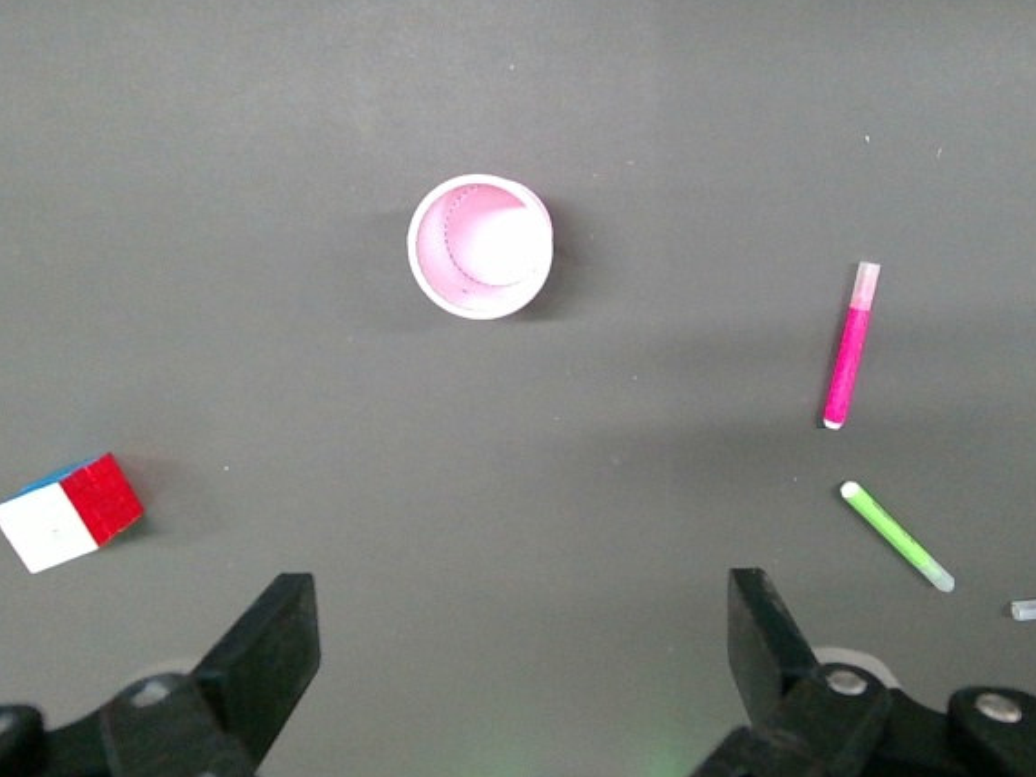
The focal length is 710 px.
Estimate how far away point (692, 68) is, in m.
0.50
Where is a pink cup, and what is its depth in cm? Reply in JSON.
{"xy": [481, 226], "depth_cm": 52.3}
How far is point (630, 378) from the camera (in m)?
0.56
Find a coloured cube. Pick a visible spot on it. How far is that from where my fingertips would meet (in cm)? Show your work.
Where the fingertips would meet: pixel (525, 616), depth ≈ 16.4 cm
Coloured cube: pixel (82, 505), depth ≈ 53.8 cm
Ahead = object depth - fingertip depth = 53.8 - 16.4 = 37.4 cm
Right of the fingertips ≈ -36.6 cm
Down from the fingertips ≈ 5.7 cm
Straight-line distance = sqrt(ahead^2 + right^2 + down^2) = sqrt(37.4^2 + (-36.6)^2 + 5.7^2) = 52.6 cm
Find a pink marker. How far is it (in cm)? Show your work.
Position in the image: (857, 329)
Edge pixels: (832, 429), (871, 263)
Apparent size = sqrt((871 - 832)^2 + (429 - 263)^2) = 171 px
Physical size ≈ 13.2 cm
Depth = focal length * physical size / apparent size = 710 * 13.2 / 171 = 54.8 cm
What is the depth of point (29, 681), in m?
0.64
